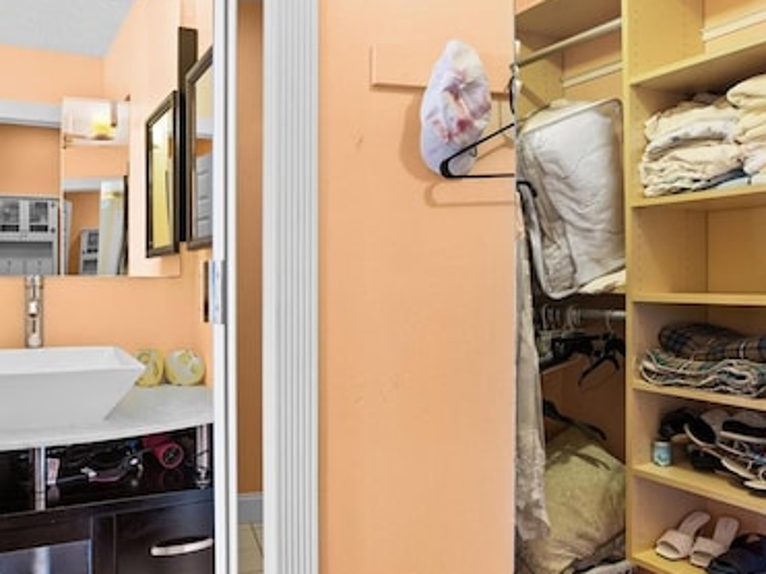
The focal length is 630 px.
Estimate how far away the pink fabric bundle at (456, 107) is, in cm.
117.1
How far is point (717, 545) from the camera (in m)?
1.931
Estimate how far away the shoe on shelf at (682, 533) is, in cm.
198.4
